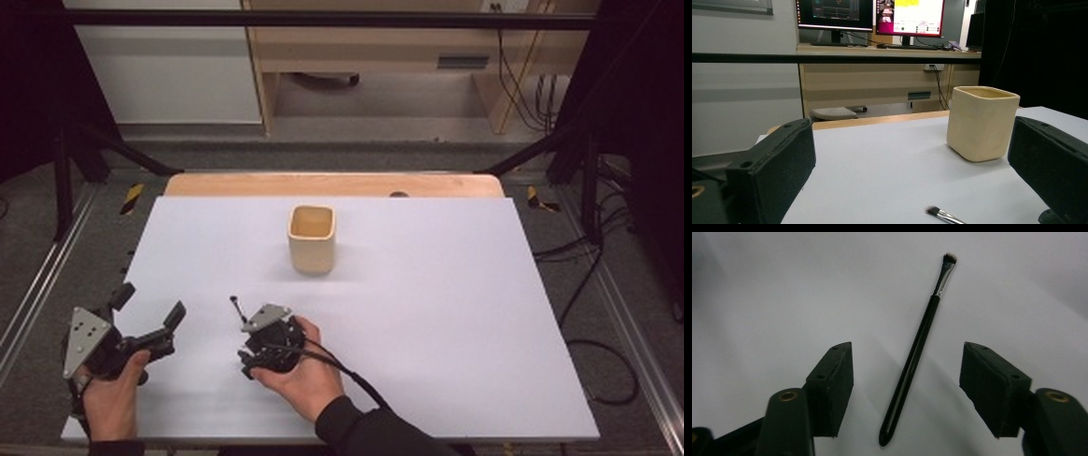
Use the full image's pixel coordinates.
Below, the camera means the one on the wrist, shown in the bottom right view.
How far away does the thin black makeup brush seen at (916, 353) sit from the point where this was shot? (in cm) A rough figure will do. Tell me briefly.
13 cm.
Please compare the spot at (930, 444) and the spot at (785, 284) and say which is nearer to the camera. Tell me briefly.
The spot at (930, 444).
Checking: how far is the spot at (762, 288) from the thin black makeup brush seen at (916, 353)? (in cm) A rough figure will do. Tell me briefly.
Around 13 cm, point to point.
